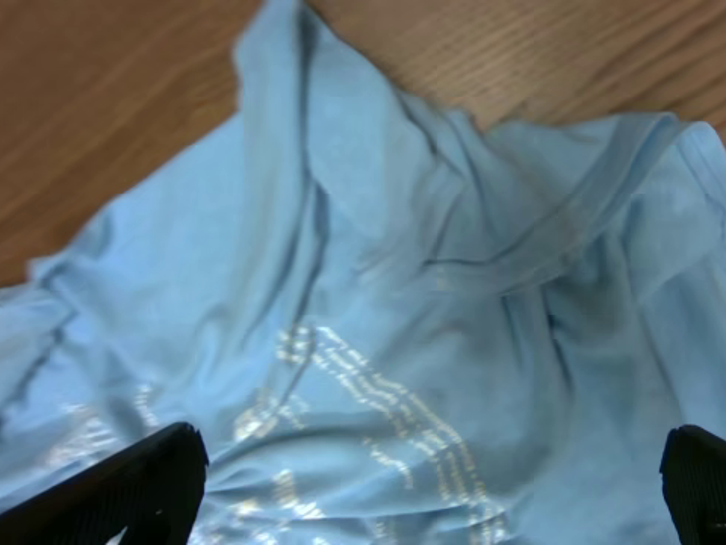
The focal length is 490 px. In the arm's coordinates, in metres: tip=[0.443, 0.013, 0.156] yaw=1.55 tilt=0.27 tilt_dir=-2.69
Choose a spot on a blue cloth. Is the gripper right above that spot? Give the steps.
Blue cloth: at (434, 308)
Going straight down, the gripper lands at: (473, 281)
Error right in the picture ≈ -0.021 m
Error up in the picture ≈ -0.015 m
Picture right, in the arm's axes = (cos(yaw), sin(yaw)) = (cos(1.55), sin(1.55)) = (0.021, 1.000)
Picture up, in the arm's axes = (-sin(yaw), cos(yaw)) = (-1.000, 0.021)
Move = error right × picture right + error up × picture up = -0.021 × (0.021, 1.000) + (-0.015) × (-1.000, 0.021) = (0.015, -0.021) m
Goal = tip + move = (0.443, 0.013) + (0.015, -0.021) = (0.458, -0.008) m
Length of the move = √(0.015² + (-0.021)²) = 0.026 m
Lined up (within 0.02 m)? 0.026 ≥ 0.02, so no
